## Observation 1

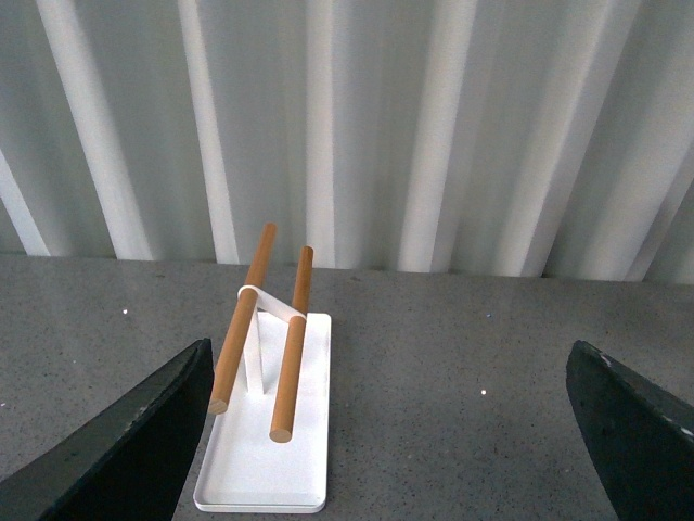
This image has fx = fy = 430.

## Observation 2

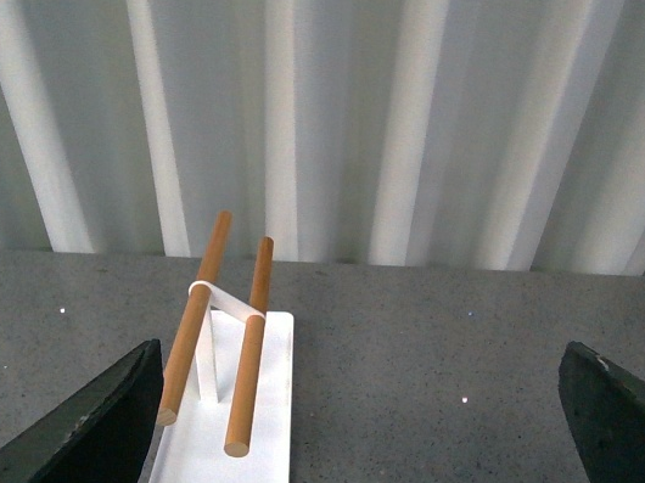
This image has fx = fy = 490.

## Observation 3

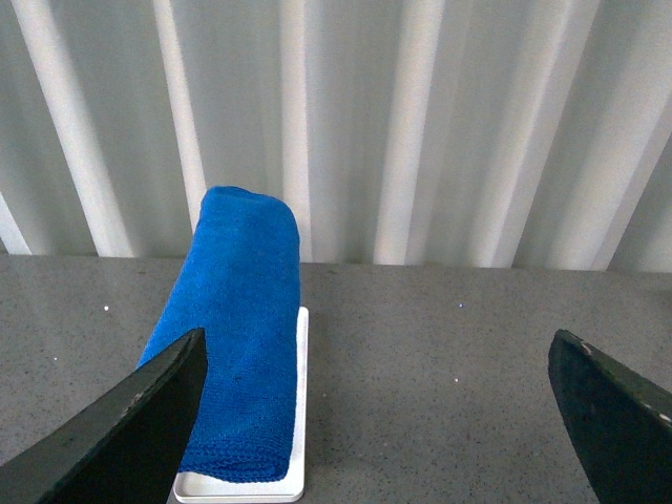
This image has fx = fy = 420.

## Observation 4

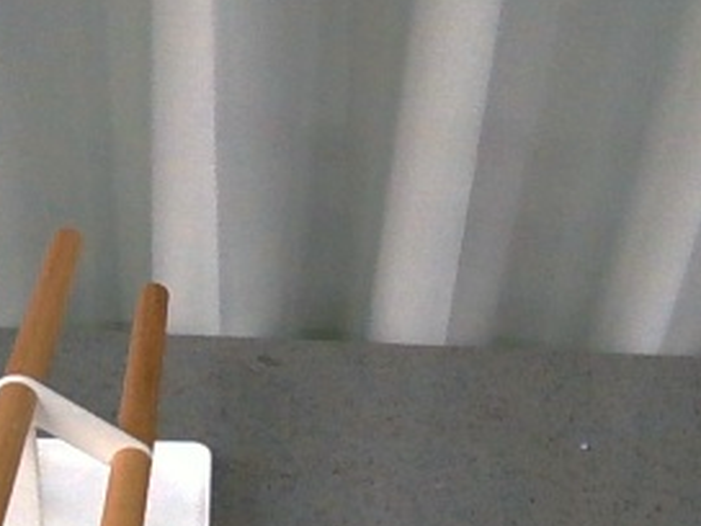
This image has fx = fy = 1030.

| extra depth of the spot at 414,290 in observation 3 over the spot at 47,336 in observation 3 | 11.9 cm |
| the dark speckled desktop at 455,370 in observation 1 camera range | 50.6 cm |
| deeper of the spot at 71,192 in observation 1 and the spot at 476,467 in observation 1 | The spot at 71,192 in observation 1 |
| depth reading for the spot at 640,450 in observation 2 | 7.8 cm |
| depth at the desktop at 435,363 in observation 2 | 52.1 cm |
